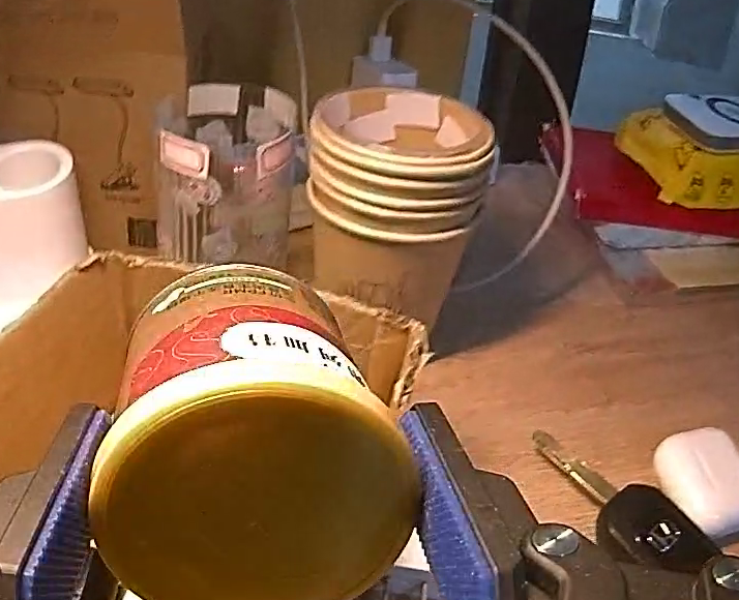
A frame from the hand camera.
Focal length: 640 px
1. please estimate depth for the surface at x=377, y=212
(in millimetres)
227
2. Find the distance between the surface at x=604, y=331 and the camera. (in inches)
13.2
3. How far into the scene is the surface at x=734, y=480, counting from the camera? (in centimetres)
23.4
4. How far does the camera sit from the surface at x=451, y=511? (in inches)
3.6
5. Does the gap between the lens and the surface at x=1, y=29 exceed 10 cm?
yes
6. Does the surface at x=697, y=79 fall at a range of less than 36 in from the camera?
no
